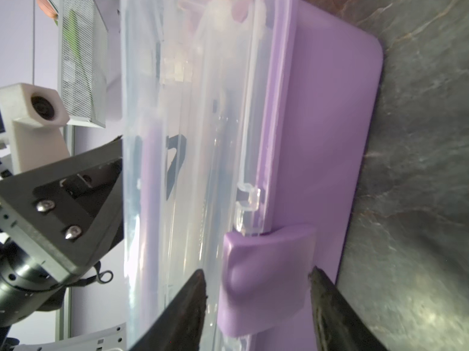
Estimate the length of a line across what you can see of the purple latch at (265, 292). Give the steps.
Actual size ≈ 4.5 cm
Edges: (262, 331), (270, 233)
Apparent size = √((270 - 262)² + (331 - 233)²) = 98 px
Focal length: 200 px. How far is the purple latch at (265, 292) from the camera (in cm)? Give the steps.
Depth = focal length · actual size / apparent size = 200 · 4.5 / 98 = 9.2 cm
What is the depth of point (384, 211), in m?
0.112
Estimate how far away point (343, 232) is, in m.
0.130
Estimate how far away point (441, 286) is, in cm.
8.9
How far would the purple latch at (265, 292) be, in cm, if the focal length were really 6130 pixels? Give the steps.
Depth = focal length · actual size / apparent size = 6130 · 4.5 / 98 = 281.5 cm
